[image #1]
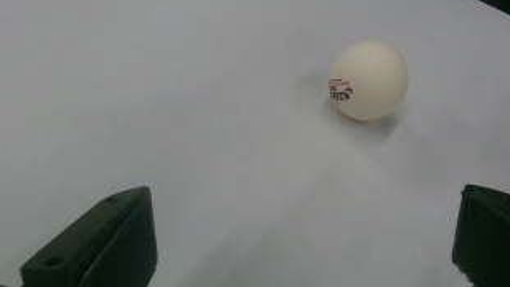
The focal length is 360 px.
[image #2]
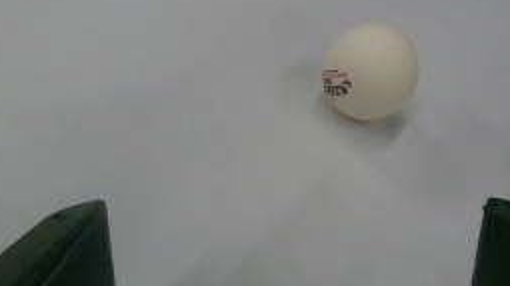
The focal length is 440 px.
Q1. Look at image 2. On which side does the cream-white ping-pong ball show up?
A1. right

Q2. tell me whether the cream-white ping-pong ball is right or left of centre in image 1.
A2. right

